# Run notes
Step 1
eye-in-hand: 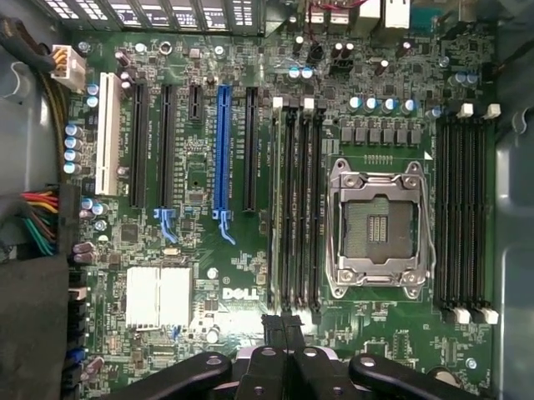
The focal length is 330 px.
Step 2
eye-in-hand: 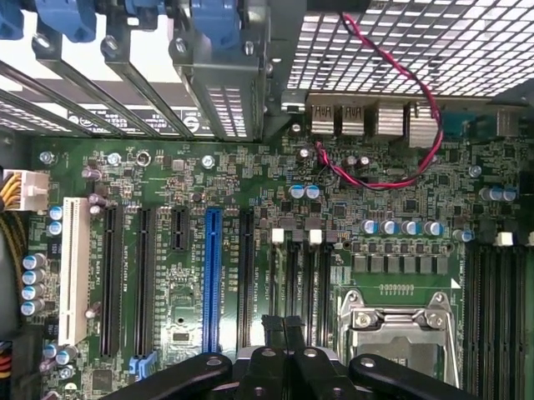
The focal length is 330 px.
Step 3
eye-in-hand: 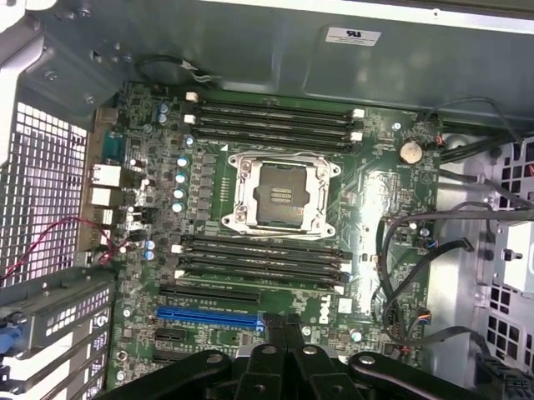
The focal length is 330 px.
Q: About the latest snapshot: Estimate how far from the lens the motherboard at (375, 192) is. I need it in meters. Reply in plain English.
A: The motherboard at (375, 192) has a depth from the camera of 0.304 meters.
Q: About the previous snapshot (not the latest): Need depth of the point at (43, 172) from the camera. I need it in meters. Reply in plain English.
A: Relative to the camera, the point at (43, 172) sits at a depth of 0.205 meters.
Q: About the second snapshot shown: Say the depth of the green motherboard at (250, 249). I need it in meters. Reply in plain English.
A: The camera is separated from the green motherboard at (250, 249) by 0.205 meters.
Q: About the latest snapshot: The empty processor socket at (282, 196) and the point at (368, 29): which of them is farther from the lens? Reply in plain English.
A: Comparing the empty processor socket at (282, 196) with the point at (368, 29), the object at greater depth is the empty processor socket at (282, 196).
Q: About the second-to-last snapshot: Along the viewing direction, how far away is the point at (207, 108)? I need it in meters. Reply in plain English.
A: The scene depth at the point at (207, 108) is 0.142 meters.
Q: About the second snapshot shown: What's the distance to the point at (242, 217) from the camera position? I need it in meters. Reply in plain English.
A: The image puts the point at (242, 217) at a depth of 0.203 meters.
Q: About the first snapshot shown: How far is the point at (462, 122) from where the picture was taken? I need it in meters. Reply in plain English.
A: Seen from the camera, the point at (462, 122) lies at a depth of 0.240 meters.
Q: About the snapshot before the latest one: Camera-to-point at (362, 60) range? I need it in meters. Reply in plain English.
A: The distance between the lens and the point at (362, 60) is 0.137 meters.
